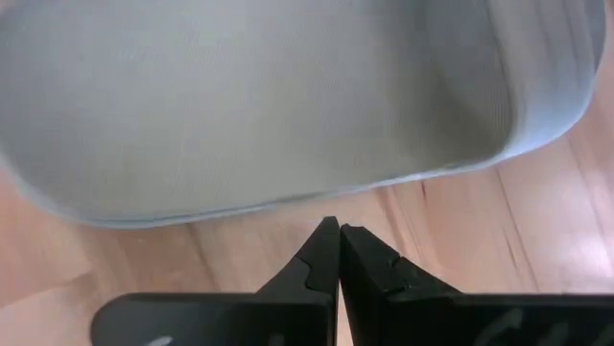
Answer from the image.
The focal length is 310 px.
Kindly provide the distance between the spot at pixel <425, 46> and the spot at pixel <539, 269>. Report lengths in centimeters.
Around 13.3 cm
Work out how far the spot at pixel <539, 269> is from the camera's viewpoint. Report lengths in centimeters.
Around 16.6 cm
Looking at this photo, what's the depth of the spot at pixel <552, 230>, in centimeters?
Around 17.2 cm
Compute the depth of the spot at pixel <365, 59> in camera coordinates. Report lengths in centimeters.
Around 14.1 cm
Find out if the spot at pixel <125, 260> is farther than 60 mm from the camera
Yes
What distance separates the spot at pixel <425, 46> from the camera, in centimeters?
Around 14.8 cm
